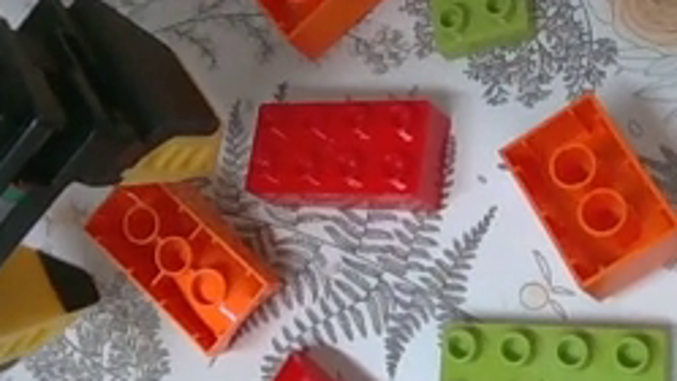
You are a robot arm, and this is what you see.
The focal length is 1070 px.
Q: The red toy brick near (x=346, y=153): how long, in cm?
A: 6.5cm
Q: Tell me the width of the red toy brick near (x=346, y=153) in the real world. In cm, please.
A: 3.3cm
